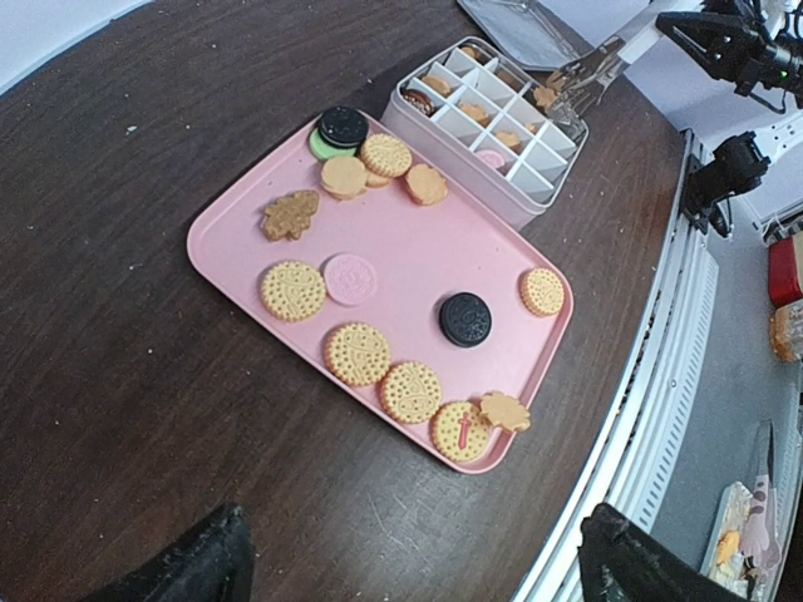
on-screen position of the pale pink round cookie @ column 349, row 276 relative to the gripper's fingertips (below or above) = above
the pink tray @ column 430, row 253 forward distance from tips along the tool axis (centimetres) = 29.3
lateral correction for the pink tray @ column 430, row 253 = right
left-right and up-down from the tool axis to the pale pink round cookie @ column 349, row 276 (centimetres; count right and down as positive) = [-5.3, 2.2]
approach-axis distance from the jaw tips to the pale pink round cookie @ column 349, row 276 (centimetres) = 25.0
